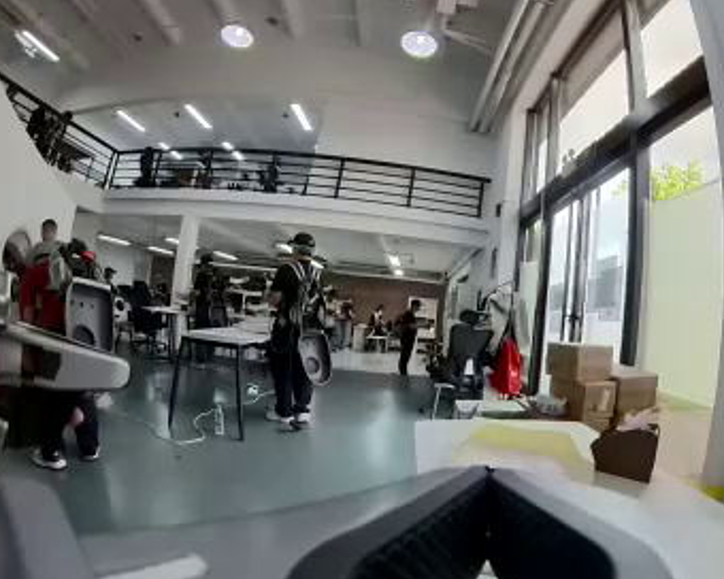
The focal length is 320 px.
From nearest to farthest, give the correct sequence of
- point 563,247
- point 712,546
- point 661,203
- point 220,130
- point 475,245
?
point 712,546 < point 661,203 < point 563,247 < point 475,245 < point 220,130

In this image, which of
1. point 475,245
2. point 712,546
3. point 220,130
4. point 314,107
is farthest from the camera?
point 220,130

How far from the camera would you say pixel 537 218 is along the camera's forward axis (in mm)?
3573

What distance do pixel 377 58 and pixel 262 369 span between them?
557.7 centimetres

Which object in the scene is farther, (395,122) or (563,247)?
(395,122)

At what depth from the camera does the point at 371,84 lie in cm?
553.9

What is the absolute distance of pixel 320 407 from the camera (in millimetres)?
3396

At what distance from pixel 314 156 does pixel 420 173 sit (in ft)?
6.134

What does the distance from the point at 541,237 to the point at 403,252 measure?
129.05 inches

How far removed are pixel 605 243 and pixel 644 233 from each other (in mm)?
474

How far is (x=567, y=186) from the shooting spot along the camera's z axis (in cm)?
261.8

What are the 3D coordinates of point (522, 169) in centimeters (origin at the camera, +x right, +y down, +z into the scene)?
(222.8, -183.8, 416.0)

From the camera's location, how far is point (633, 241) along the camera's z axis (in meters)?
1.566

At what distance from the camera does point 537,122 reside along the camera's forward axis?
4009 millimetres

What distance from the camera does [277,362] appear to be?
2.810 meters

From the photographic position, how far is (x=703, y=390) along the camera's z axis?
89.6 centimetres

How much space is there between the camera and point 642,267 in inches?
59.19

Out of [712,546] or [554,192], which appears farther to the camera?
[554,192]

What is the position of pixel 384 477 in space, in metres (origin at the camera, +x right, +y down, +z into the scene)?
(0.075, 1.207, 1.926)

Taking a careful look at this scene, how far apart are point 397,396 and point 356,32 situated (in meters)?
6.125

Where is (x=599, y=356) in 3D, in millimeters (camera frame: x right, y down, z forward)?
(1048, 307, 1151)

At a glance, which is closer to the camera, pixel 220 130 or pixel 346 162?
pixel 346 162

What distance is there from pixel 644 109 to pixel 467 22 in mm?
3496
